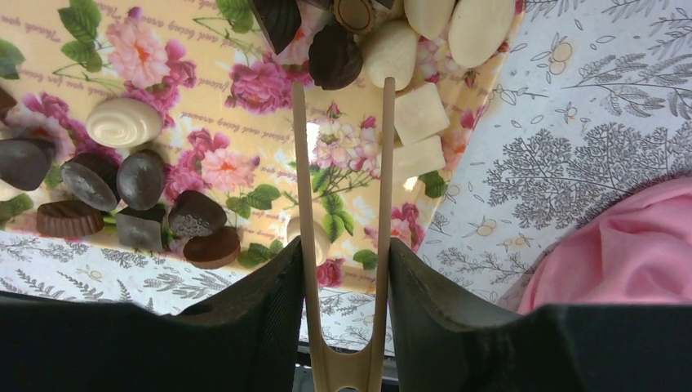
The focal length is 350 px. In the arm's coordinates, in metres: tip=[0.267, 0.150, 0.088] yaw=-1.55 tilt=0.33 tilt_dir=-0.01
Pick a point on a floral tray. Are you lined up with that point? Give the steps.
Floral tray: at (204, 114)
Spot straight below the gripper: (347, 163)
Gap right in the picture ≈ -0.079 m
Gap up in the picture ≈ 0.033 m
Picture right, in the arm's axes = (cos(yaw), sin(yaw)) = (cos(-1.55), sin(-1.55)) = (0.021, -1.000)
Picture up, in the arm's axes = (-sin(yaw), cos(yaw)) = (1.000, 0.021)
Move = gap right × picture right + gap up × picture up = -0.079 × (0.021, -1.000) + 0.033 × (1.000, 0.021) = (0.031, 0.080) m
Goal = tip + move = (0.267, 0.150) + (0.031, 0.080) = (0.298, 0.230) m
Distance to move = √(0.031² + 0.080²) = 0.086 m
Lined up (within 0.02 m)? 0.086 ≥ 0.02, so no
